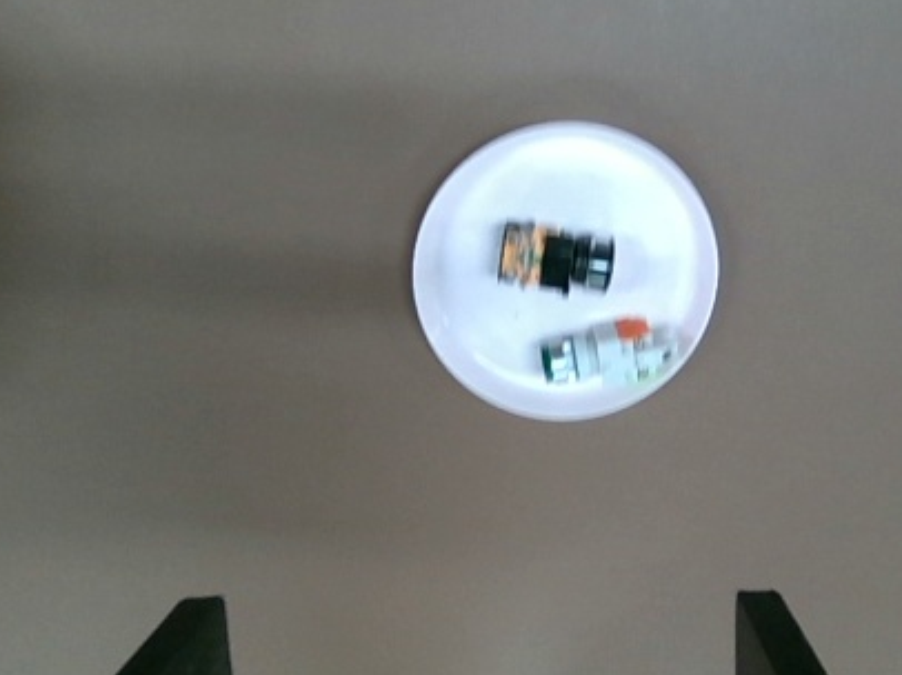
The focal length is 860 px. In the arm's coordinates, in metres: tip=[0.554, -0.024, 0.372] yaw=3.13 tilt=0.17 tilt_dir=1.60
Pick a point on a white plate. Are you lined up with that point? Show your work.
White plate: at (574, 176)
Spot straight below the gripper: (509, 221)
Error right in the image ≈ 0.040 m
Error up in the image ≈ 0.026 m
Image right, in the arm's axes = (cos(yaw), sin(yaw)) = (cos(3.13), sin(3.13)) = (-1.000, 0.012)
Image up, in the arm's axes = (-sin(yaw), cos(yaw)) = (-0.012, -1.000)
Move = error right * image right + error up * image up = 0.040 * (-1.000, 0.012) + 0.026 * (-0.012, -1.000) = (-0.040, -0.026) m
Goal = tip + move = (0.554, -0.024) + (-0.040, -0.026) = (0.514, -0.050) m
Length of the move = sqrt((-0.040)^2 + (-0.026)^2) = 0.048 m
Lined up (within 0.02 m)? 0.048 >= 0.02, so no
